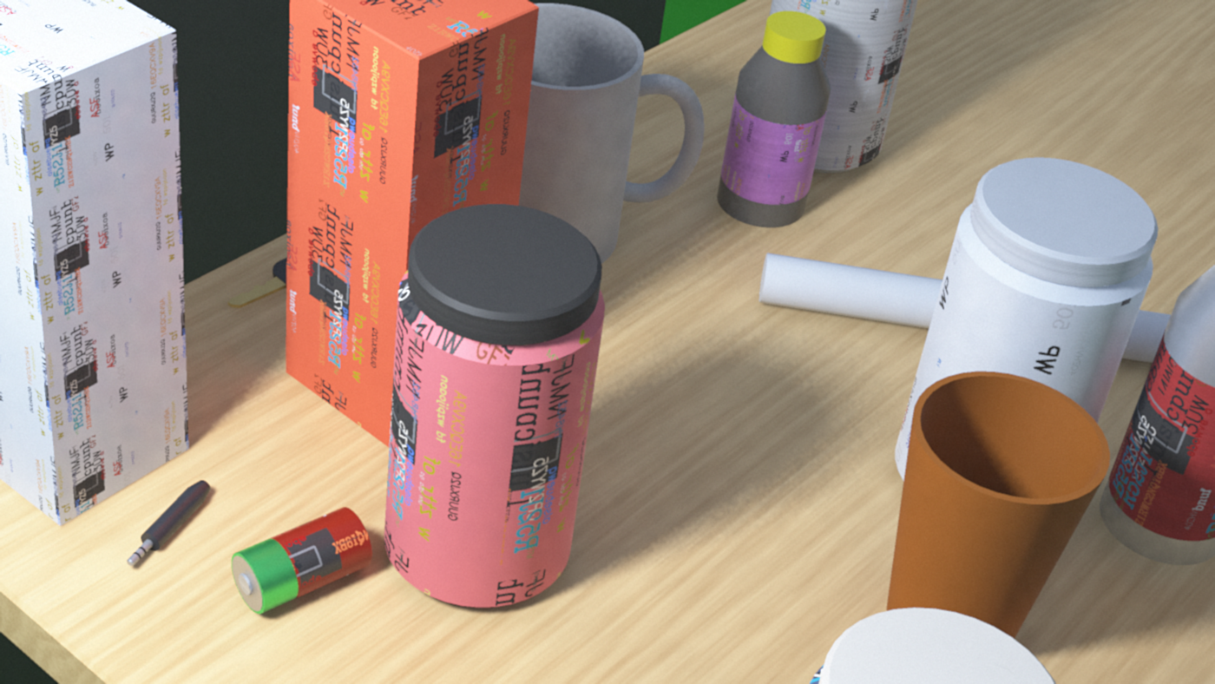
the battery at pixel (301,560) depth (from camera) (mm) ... 742
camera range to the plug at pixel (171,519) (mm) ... 771
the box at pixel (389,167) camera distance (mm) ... 747
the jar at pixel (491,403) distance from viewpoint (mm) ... 690
